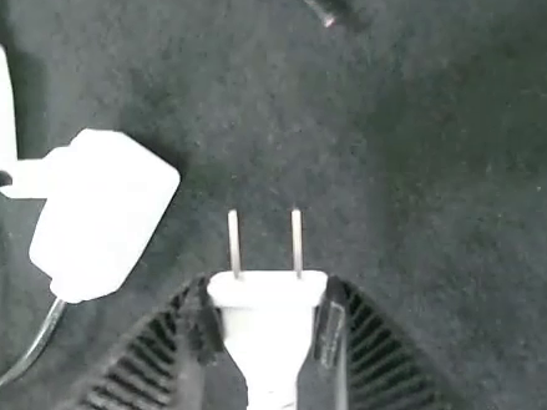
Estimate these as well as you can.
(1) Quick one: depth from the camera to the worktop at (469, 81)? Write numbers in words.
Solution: fifteen centimetres
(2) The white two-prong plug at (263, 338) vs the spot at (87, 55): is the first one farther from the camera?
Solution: no
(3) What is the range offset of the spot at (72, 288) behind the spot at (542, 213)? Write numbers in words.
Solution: four centimetres
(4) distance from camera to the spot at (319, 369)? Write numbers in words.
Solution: eighteen centimetres
